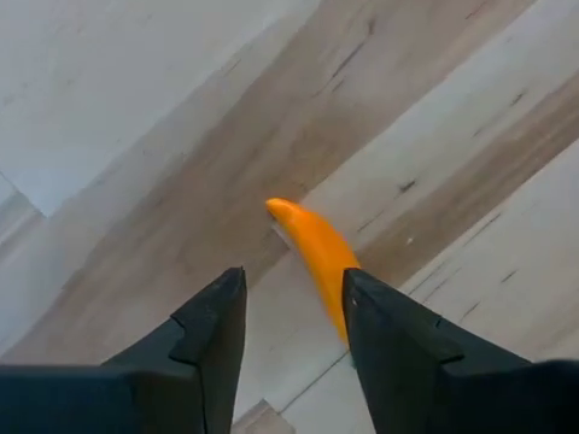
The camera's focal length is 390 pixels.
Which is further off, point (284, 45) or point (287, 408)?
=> point (287, 408)
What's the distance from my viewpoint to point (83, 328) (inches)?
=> 4.5 in
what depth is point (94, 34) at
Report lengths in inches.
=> 3.9 in
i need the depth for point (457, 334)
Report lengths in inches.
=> 2.7 in
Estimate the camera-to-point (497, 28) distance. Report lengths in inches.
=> 4.7 in
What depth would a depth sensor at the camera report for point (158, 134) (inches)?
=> 4.2 in
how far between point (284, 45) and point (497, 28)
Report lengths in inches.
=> 2.5 in
